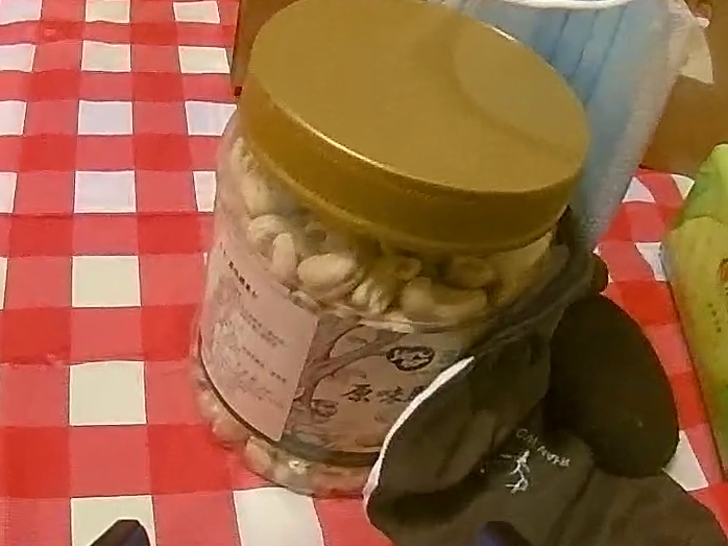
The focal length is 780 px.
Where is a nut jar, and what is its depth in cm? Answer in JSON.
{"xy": [403, 155], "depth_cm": 17.1}
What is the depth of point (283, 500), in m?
0.261
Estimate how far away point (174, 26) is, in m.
0.429
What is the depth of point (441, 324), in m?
0.201
